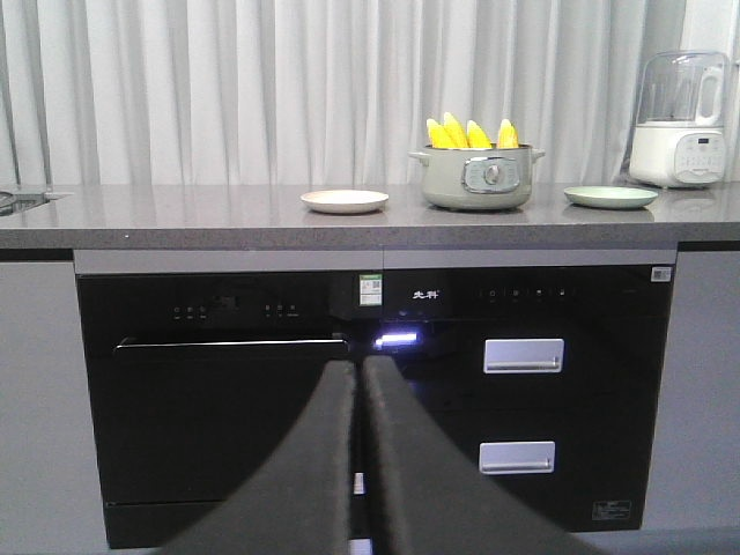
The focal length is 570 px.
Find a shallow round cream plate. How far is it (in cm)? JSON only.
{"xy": [343, 200], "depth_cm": 130.0}
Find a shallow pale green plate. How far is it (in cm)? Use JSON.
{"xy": [609, 198], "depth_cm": 124.2}
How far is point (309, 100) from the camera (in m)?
1.670
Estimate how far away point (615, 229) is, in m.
1.124
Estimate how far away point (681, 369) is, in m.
1.217
